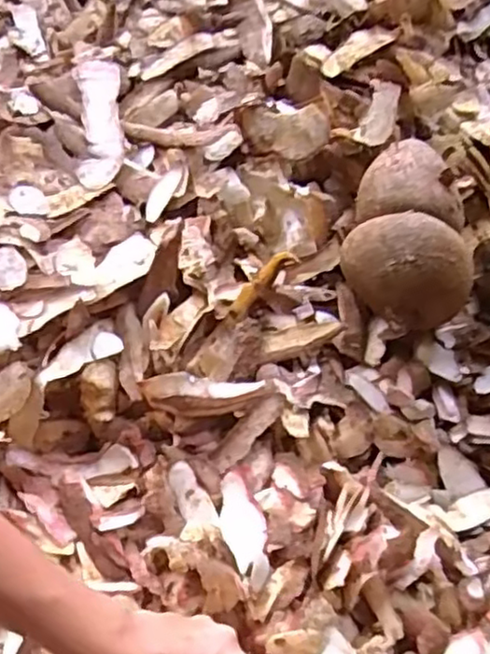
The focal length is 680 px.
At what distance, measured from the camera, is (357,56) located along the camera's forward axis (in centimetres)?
59.0

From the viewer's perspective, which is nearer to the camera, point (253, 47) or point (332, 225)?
point (332, 225)

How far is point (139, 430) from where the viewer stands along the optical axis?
19.38 inches

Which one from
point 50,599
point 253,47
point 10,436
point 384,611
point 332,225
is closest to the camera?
point 50,599

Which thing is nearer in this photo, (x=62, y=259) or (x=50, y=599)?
(x=50, y=599)

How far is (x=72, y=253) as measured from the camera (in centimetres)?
52.0

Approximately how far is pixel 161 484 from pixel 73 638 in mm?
153

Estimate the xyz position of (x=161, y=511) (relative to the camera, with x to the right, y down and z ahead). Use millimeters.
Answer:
(-60, 132, 471)

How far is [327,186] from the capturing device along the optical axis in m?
0.55

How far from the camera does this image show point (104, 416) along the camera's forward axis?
1.595 feet

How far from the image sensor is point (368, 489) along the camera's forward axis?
463 mm

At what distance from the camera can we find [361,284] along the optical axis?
19.24 inches

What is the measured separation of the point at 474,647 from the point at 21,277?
0.39m

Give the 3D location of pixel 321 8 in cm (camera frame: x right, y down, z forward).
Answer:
(6.3, -27.0, 61.0)

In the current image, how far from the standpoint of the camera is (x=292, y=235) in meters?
0.55

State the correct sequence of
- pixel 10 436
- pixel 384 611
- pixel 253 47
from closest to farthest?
pixel 384 611
pixel 10 436
pixel 253 47

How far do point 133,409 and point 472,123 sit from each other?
0.36 meters

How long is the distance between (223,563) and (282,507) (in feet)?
0.19

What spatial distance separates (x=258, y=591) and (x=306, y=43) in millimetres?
445

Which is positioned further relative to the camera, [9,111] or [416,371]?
[9,111]

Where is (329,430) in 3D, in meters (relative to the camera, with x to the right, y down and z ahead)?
(0.059, 0.075, 0.487)

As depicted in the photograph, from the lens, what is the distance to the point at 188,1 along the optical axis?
61.9 cm

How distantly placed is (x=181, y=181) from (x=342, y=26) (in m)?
0.20
